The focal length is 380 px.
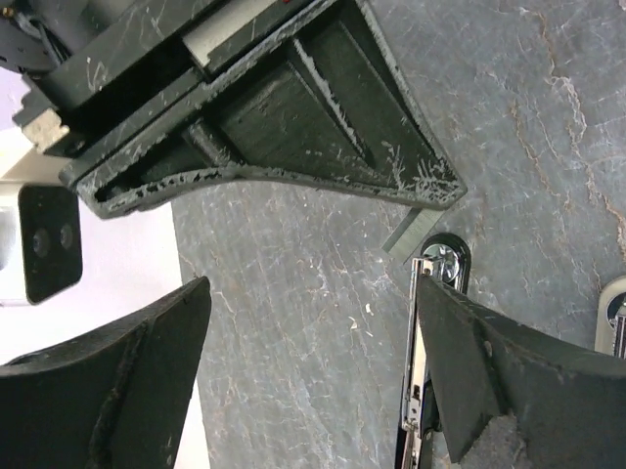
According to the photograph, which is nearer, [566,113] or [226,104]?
[226,104]

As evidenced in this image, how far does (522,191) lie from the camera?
0.794 ft

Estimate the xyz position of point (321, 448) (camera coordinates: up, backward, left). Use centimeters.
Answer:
(-22.4, -40.0, -0.2)

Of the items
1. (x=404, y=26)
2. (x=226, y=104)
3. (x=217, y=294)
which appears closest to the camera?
(x=226, y=104)

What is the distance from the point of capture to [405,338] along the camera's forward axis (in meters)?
0.314

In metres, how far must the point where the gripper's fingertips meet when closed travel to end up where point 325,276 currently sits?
0.222

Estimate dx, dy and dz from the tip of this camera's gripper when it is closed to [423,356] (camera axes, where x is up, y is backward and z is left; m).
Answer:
(-0.068, -0.128, -0.078)

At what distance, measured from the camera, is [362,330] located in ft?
1.132

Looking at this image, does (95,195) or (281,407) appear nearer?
(95,195)

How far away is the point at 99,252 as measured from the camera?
21.20 inches

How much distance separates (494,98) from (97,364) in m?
0.262

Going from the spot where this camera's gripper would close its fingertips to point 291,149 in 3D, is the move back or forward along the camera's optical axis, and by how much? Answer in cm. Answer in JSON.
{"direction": "back", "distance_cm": 2.4}

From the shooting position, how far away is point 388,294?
32.1cm

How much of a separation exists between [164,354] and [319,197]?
10.78 inches

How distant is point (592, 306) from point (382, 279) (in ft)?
0.482

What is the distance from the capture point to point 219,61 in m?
0.106

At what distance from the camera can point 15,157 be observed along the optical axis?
0.357ft

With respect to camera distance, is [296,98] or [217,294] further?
[217,294]

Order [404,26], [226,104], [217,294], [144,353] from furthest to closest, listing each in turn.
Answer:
[217,294] > [404,26] > [226,104] > [144,353]

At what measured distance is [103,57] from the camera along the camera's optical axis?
97mm

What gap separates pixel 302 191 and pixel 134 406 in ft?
1.004

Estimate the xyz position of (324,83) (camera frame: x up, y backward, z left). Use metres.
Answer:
(0.047, -0.119, -0.002)

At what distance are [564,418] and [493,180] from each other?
8.56 inches

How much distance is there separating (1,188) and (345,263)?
0.867ft

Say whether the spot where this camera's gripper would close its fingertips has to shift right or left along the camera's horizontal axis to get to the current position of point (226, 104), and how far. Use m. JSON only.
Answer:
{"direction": "left", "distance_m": 0.026}

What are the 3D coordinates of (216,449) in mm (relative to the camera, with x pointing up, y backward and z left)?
(-316, -559, 151)

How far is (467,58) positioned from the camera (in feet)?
0.847
